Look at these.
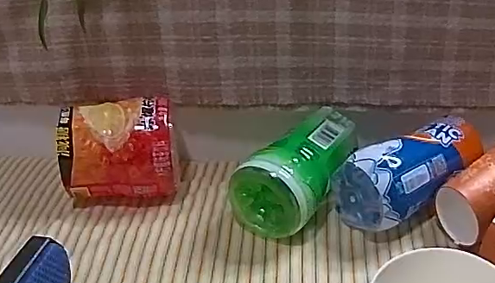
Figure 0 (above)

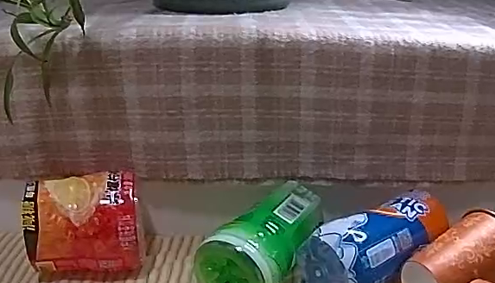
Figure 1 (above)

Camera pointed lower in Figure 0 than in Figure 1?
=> yes
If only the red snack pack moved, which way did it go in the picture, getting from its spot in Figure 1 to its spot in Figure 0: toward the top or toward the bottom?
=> toward the top
